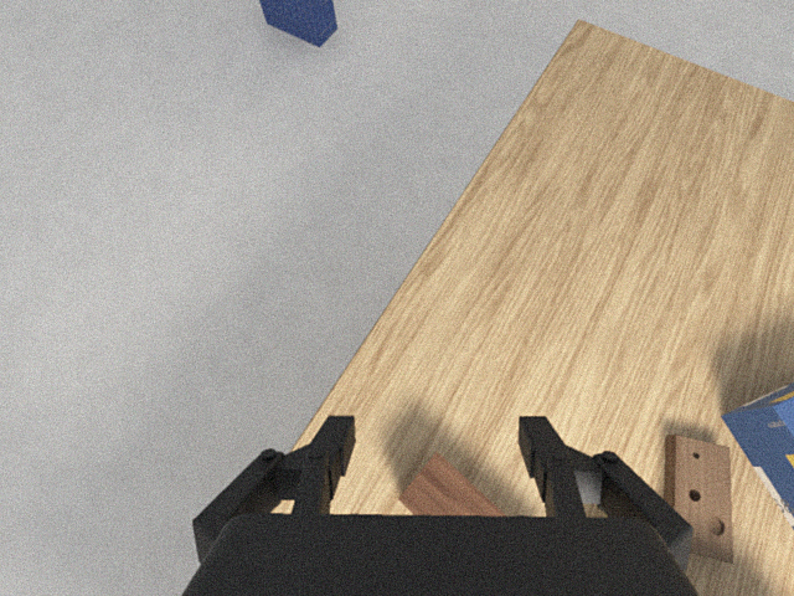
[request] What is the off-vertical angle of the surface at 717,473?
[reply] 90°
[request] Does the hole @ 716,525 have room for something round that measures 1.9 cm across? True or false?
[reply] false
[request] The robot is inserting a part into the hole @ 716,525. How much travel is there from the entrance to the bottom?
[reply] 0.5 cm
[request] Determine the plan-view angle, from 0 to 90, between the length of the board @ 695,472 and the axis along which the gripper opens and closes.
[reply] 77°
